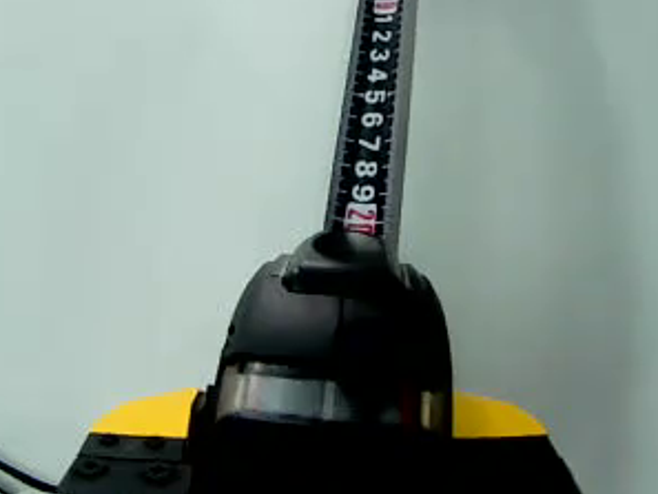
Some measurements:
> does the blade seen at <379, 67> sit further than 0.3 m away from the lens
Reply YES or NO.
NO
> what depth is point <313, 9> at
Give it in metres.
I'd say 0.189 m.
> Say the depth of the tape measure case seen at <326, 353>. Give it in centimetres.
The depth is 7.2 cm.
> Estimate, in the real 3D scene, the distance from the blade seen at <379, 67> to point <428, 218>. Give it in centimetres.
About 6.4 cm.
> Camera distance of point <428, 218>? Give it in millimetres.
The depth is 164 mm.
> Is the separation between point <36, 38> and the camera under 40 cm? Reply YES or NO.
YES
